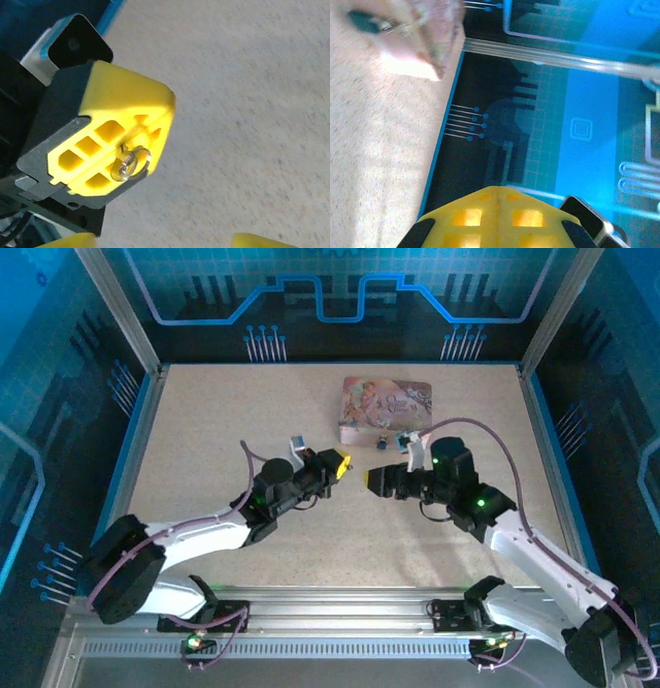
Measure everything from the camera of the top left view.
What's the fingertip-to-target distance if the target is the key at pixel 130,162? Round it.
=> 0.05 m
